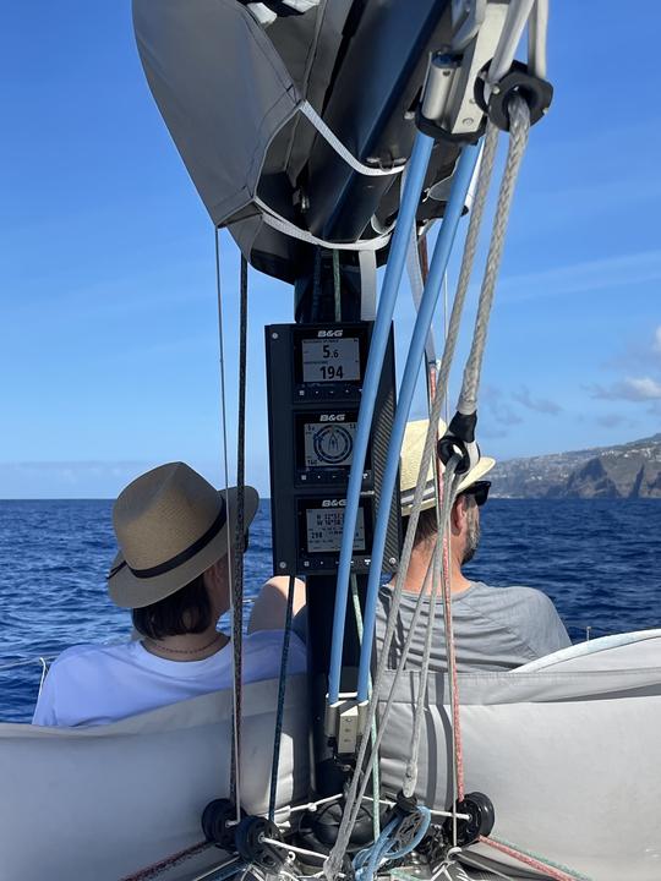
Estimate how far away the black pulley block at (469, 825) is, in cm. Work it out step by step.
Endpoints: (469, 793), (469, 845)
Actual span ≈ 11.7 cm
Apparent span = 845 - 793 = 52 px
Focal length ≈ 1000 px
Distance from the camera = focal length * actual span / apparent span = 1000 * 11.7 / 52 = 225.0 cm
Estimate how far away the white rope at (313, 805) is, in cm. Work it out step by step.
Endpoints: (277, 812), (342, 797)
Actual span ≈ 15.1 cm
Apparent span = sqrt((342 - 277)^2 + (812 - 797)^2) = 67 px
Distance from the camera = focal length * actual span / apparent span = 1000 * 15.1 / 67 = 225.4 cm
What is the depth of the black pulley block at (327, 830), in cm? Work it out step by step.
Endpoints: (299, 827), (373, 827)
Actual span ≈ 16.6 cm
Apparent span = 373 - 299 = 74 px
Distance from the camera = focal length * actual span / apparent span = 1000 * 16.6 / 74 = 224.3 cm
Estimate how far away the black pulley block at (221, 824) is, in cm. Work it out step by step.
Endpoints: (220, 798), (220, 848)
Actual span ≈ 11.0 cm
Apparent span = 848 - 798 = 50 px
Distance from the camera = focal length * actual span / apparent span = 1000 * 11.0 / 50 = 220.0 cm
